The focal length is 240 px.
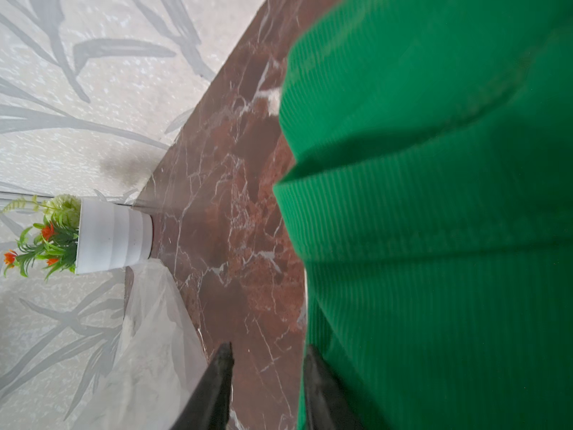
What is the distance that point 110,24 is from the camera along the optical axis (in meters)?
0.249

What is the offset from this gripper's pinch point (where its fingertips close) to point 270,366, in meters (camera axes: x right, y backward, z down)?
(-0.004, -0.086, 0.055)

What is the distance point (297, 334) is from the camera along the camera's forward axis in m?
0.164

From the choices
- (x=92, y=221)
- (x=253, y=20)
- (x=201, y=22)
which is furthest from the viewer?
(x=92, y=221)

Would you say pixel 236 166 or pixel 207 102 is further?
pixel 207 102

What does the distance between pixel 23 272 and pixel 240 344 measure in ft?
1.271

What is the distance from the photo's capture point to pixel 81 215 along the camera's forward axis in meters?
0.362

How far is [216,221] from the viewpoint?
261 millimetres

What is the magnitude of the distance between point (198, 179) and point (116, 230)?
0.715ft

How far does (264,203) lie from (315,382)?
14.2cm

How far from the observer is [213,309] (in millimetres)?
251

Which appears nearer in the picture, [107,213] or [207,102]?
[207,102]

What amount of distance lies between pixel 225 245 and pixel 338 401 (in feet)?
0.630

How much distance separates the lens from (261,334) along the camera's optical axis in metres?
0.191

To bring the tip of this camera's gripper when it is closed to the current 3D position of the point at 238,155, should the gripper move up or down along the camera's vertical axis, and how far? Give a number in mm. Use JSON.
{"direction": "up", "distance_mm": 106}

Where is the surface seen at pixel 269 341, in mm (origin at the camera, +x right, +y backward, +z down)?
(-14, -184, 90)

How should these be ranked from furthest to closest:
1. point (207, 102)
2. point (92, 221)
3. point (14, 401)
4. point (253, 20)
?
point (14, 401)
point (92, 221)
point (207, 102)
point (253, 20)

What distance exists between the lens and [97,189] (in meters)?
0.599

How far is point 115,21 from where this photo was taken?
248mm

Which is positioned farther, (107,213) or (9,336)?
(9,336)

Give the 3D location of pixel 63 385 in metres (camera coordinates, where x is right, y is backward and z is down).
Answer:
(-0.568, -0.558, 0.404)

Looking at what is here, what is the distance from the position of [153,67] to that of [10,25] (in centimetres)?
13.9

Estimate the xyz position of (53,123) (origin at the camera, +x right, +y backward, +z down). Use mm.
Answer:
(-388, -366, -142)

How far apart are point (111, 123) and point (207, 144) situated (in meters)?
0.231

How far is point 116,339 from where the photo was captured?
0.654 meters

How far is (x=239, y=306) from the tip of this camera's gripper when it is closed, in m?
0.130
